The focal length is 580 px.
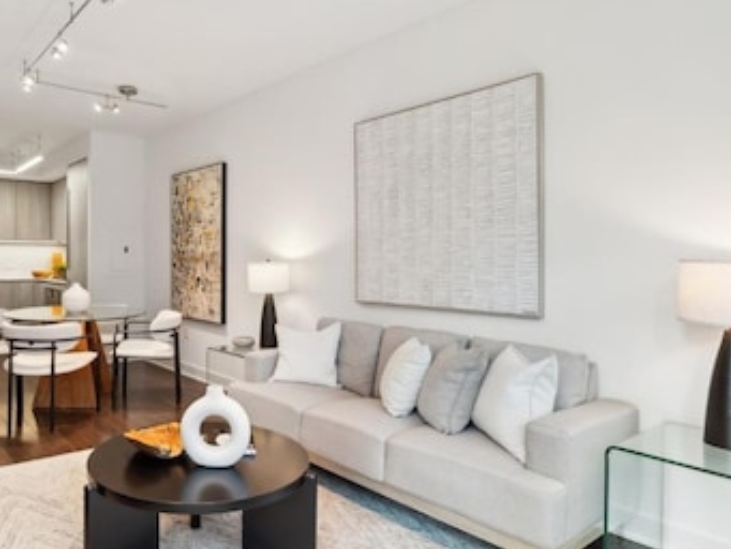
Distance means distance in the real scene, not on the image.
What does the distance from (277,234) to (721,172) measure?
2943mm

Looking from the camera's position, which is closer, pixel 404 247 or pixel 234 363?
pixel 404 247

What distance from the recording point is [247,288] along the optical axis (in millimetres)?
4793

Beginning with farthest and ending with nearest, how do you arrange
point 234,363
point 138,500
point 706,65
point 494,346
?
point 234,363 > point 494,346 > point 706,65 > point 138,500

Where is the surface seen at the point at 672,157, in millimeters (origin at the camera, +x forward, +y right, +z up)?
(2857, 1279, 517)

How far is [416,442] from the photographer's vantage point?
2796mm

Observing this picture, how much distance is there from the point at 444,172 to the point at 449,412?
1.39 metres

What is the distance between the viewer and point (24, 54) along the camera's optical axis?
3687mm

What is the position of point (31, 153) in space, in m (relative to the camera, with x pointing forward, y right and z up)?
(6.73, -4.29, 1.56)

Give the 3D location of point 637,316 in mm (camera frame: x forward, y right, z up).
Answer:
(2965, 1174, -178)

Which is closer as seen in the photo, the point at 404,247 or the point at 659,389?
the point at 659,389

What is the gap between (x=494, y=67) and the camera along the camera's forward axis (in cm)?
336

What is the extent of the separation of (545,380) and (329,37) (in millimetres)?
2479

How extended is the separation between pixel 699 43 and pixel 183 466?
9.05ft

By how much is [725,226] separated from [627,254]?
1.24 ft

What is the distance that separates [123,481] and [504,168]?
244cm

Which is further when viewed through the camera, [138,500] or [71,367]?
[71,367]

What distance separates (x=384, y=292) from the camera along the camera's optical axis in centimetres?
390

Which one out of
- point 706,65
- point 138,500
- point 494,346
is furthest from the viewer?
point 494,346

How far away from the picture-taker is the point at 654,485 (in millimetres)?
2926

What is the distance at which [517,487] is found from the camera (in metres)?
2.48

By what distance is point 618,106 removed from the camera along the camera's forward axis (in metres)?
2.98

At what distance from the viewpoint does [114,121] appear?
5618 millimetres
